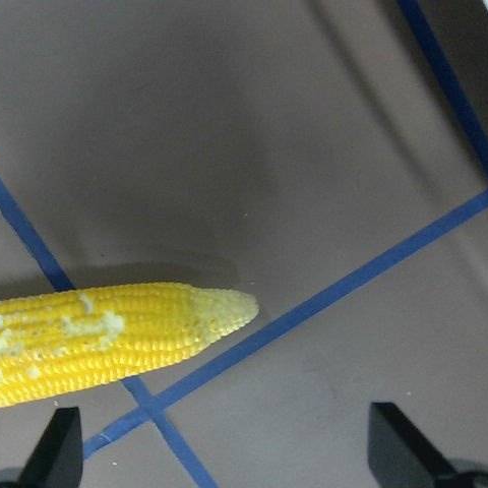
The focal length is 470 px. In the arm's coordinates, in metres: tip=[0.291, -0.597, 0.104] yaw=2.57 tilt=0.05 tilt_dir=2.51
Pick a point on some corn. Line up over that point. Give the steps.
Corn: at (61, 341)
Going straight down, the gripper lands at: (203, 344)
Error right in the image ≈ -0.069 m
Error up in the image ≈ 0.007 m
Image right, in the arm's axes = (cos(yaw), sin(yaw)) = (cos(2.57), sin(2.57)) = (-0.841, 0.541)
Image up, in the arm's axes = (-sin(yaw), cos(yaw)) = (-0.541, -0.841)
Move = error right * image right + error up * image up = -0.069 * (-0.841, 0.541) + 0.007 * (-0.541, -0.841) = (0.054, -0.043) m
New position = tip + move = (0.291, -0.597) + (0.054, -0.043) = (0.345, -0.640) m
Length of the move = sqrt(0.054^2 + (-0.043)^2) = 0.069 m
Lined up already (within 0.02 m)? 0.069 >= 0.02, so no
